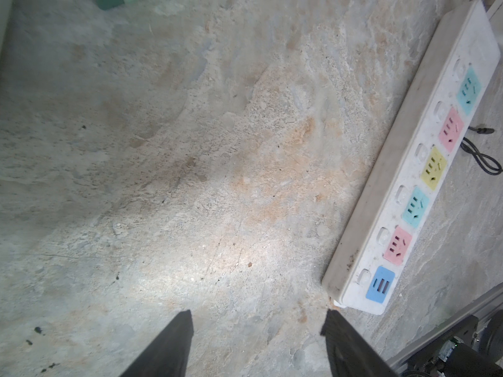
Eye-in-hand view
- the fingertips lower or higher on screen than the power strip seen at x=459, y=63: lower
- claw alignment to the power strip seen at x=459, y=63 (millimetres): right by 201, then up by 105
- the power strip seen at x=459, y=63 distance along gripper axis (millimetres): 186
